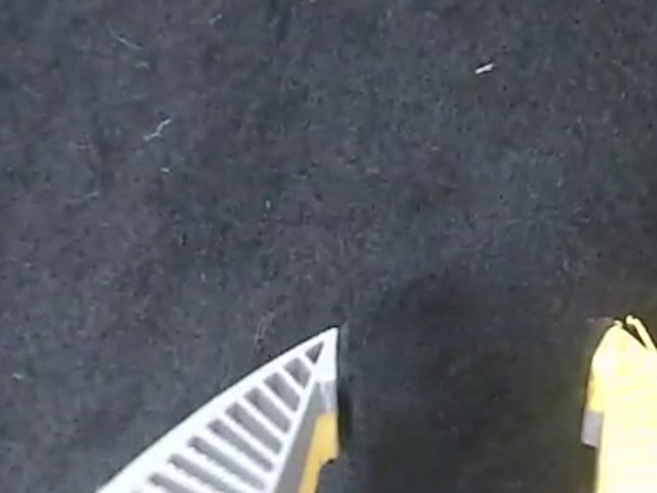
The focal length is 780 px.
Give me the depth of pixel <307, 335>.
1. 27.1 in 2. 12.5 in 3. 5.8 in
3
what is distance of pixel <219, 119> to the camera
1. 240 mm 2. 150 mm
2
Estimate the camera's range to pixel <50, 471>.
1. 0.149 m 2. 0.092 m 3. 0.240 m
1
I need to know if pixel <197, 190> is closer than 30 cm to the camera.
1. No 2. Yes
2
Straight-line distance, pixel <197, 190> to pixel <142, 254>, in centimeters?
1.6 cm.
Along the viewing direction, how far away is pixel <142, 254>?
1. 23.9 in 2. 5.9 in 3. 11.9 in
2
